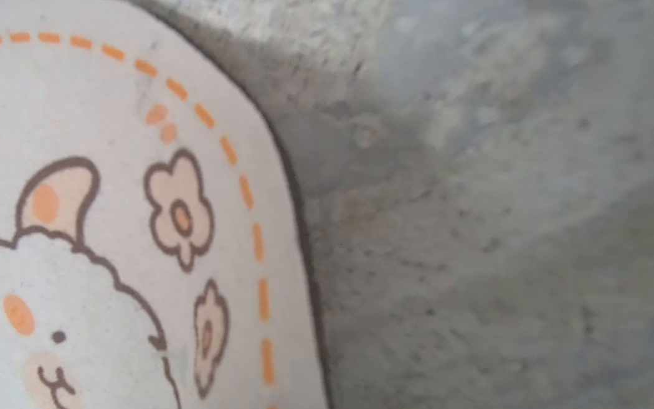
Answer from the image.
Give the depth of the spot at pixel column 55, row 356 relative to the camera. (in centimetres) Roughly 9.3 cm
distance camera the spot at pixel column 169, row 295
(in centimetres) Roughly 8.3 cm
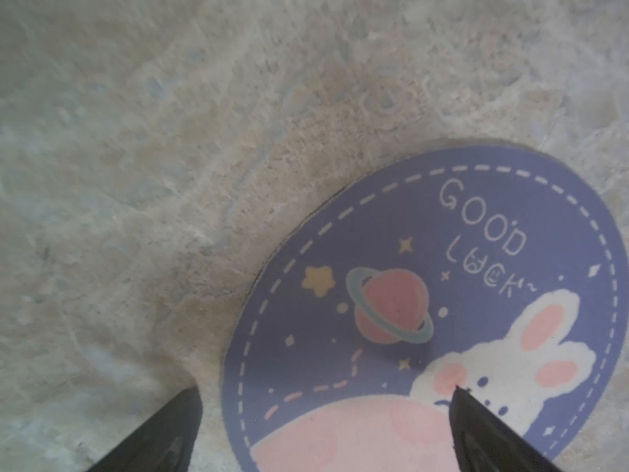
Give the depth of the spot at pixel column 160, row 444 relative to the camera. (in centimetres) Roughly 7.1 cm
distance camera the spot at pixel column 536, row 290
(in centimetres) Roughly 9.8 cm
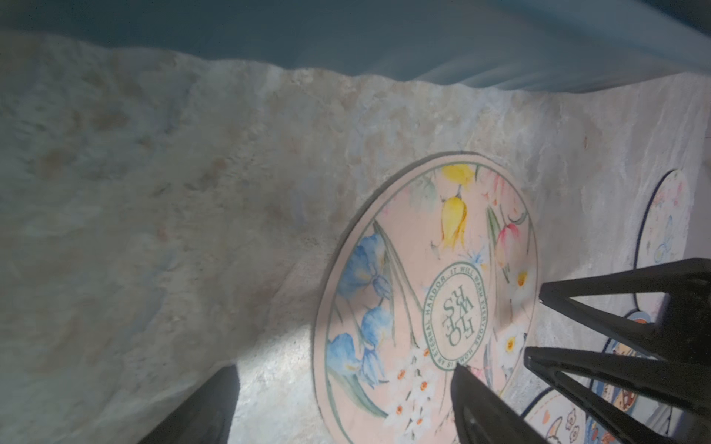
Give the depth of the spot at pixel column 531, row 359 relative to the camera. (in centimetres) Roughly 17.2 cm
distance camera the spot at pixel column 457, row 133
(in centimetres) Roughly 13.0 cm
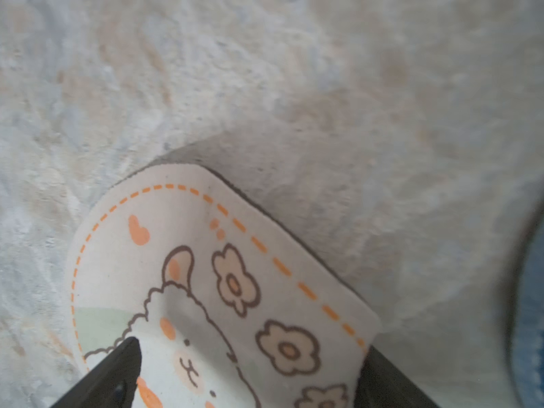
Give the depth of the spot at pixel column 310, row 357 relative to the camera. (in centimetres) Roughly 7.5 cm
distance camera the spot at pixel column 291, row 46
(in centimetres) Roughly 8.0 cm
